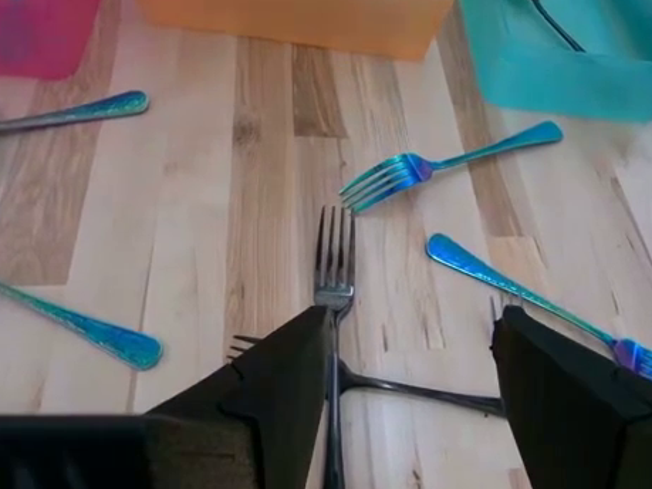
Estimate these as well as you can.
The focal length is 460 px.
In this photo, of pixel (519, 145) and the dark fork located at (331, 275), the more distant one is pixel (519, 145).
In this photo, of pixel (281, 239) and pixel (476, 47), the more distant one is pixel (476, 47).
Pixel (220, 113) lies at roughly 345mm from the camera.
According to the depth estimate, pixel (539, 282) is 304mm from the camera.
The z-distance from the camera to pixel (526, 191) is 341mm.
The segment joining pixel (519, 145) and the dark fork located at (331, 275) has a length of 197mm.
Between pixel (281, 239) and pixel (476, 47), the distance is 255mm.
